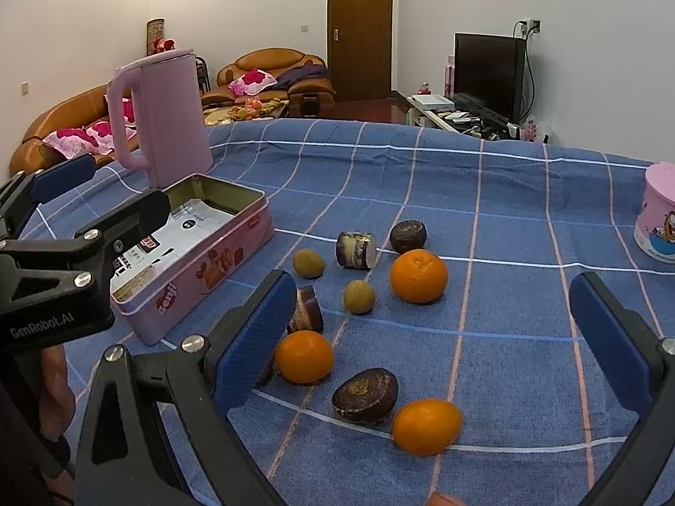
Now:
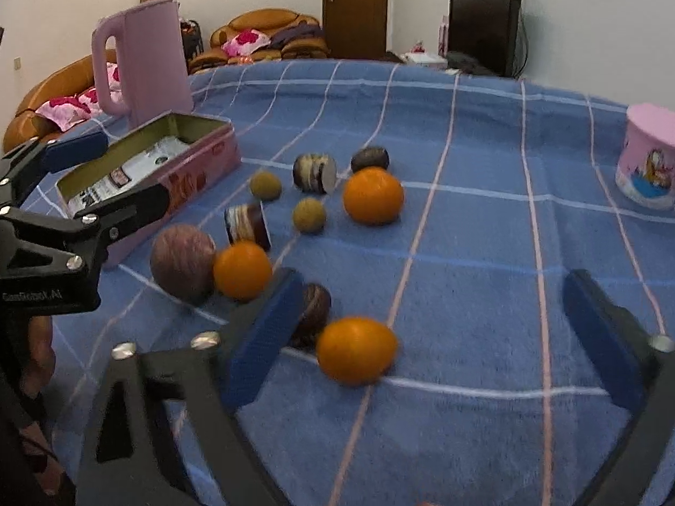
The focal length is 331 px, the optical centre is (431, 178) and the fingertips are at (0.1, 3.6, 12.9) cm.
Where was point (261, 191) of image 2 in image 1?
[305, 269]
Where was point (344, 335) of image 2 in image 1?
[418, 417]
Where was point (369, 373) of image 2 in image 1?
[441, 445]
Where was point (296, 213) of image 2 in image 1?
[347, 295]
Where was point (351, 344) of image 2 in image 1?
[425, 423]
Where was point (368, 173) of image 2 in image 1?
[414, 256]
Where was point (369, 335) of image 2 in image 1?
[439, 414]
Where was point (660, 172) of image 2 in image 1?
out of view
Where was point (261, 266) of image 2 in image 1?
[324, 354]
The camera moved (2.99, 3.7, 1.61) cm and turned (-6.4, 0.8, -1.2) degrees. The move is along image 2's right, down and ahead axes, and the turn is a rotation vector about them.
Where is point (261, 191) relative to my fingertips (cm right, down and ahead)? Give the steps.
In image 1: (305, 269)
Lens distortion: too large to triangulate
Estimated depth ~ 25.9 cm
Right of the camera ~ -14.8 cm
Down from the camera ~ 1.1 cm
From the fingertips = (right, down, depth) - fingertips = (-14.8, 1.1, 25.9) - (0.1, 3.6, 12.9) = (-14.9, -2.5, 13.0) cm
If I closed now, would that point be between the fingertips? no
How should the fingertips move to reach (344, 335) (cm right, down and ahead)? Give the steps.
In image 1: (418, 417)
Lens distortion: too large to triangulate
Estimated depth ~ 13.7 cm
Right of the camera ~ -4.1 cm
Down from the camera ~ 7.3 cm
From the fingertips = (right, down, depth) - fingertips = (-4.1, 7.3, 13.7) - (0.1, 3.6, 12.9) = (-4.2, 3.7, 0.8) cm
If I closed now, would that point be between the fingertips? no
